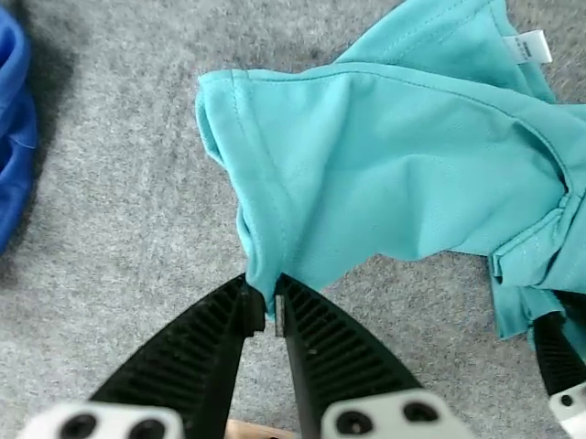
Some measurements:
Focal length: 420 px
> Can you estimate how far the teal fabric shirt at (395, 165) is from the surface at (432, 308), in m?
0.107 m
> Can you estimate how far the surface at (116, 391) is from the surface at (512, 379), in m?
0.259 m
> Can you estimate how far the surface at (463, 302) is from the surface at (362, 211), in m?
0.106 m
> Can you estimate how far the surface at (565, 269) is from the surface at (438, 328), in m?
0.079 m
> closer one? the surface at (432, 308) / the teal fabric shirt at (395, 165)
the teal fabric shirt at (395, 165)
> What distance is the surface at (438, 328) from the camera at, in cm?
24.1 cm
